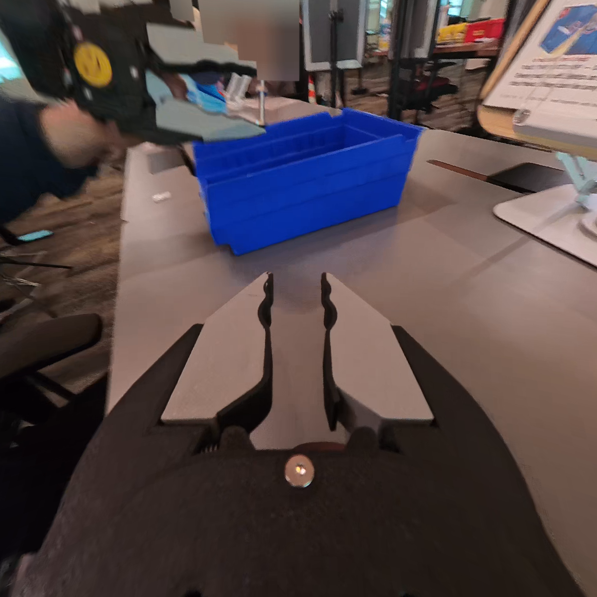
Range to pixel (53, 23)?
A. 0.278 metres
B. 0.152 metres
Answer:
B.
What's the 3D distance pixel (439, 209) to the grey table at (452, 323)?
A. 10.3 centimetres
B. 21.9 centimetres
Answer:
B.
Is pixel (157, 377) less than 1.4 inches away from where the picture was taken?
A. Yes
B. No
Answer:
B.
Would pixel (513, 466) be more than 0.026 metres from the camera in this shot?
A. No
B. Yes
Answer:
B.
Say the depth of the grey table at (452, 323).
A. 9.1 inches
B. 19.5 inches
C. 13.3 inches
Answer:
A.
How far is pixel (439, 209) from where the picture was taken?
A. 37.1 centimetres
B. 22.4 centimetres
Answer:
A.
